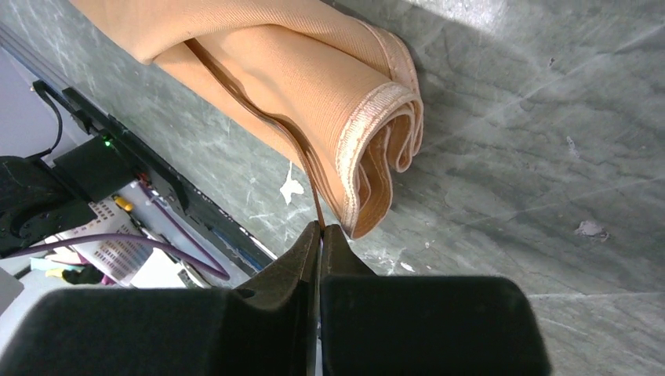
Query: Range to point column 648, row 59?
Result: Approximately 0.071 m.
Query: From this vantage point, how far off is point column 169, row 90?
Result: Approximately 0.232 m.
Query: Figure out whether point column 66, row 63 or point column 48, row 20 is nearer the camera.
Result: Point column 48, row 20.
Query: What is the true 3D distance from point column 48, row 20 to point column 575, row 46?
Result: Approximately 0.402 m.
